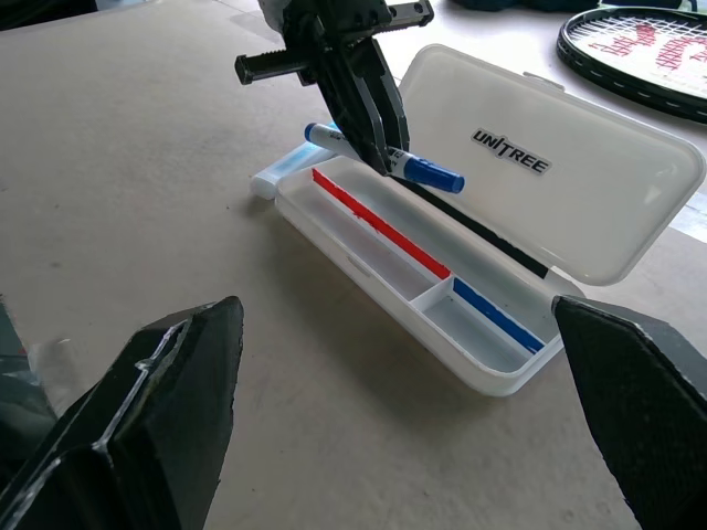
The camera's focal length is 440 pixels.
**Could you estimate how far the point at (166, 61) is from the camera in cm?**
About 46.2 centimetres.

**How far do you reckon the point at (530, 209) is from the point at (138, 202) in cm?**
About 26.0 centimetres.

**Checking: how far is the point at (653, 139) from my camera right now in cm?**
About 22.0 centimetres.

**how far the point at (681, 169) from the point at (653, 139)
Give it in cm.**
About 2.0 centimetres.

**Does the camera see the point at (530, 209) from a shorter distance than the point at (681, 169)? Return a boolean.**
False

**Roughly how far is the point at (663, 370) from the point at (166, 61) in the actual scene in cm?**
About 52.4 centimetres.

